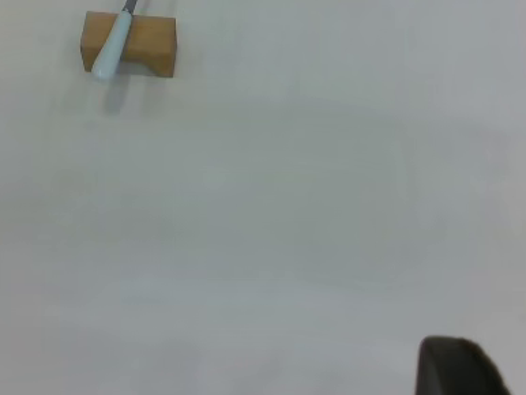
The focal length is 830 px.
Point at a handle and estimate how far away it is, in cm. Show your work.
Location: (105, 64)
Edge pixels: (98, 79), (131, 15)
Size in the image = sqrt((131 - 98)^2 + (79 - 15)^2) = 72 px
Real size ≈ 4.6 cm
Depth = focal length * real size / size in the image = 830 * 4.6 / 72 = 53.0 cm
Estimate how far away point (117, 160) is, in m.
0.517
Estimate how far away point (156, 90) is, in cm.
54.1
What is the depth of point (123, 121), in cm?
52.9
